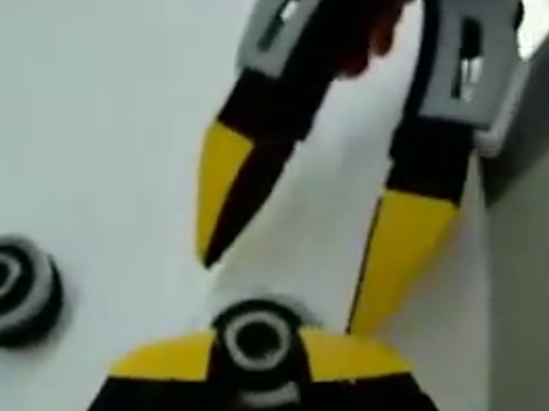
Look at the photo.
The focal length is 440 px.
which one is more distant the surface at column 168, row 334 or the surface at column 153, row 243
The surface at column 153, row 243.
Could you work out the distance between the surface at column 353, row 278 and the surface at column 69, row 215?
122 mm.
Tell me the distance between the camera and the surface at column 318, row 94.
161 mm.
i need the depth for the surface at column 74, row 59
261 mm.
depth check: the surface at column 406, row 44 vs the surface at column 353, row 278, which is farther
The surface at column 406, row 44.
Camera-to-surface at column 69, row 215 range?
180 mm.
Give me the direct distance from the surface at column 74, row 59 to the surface at column 153, row 243.
164 mm.
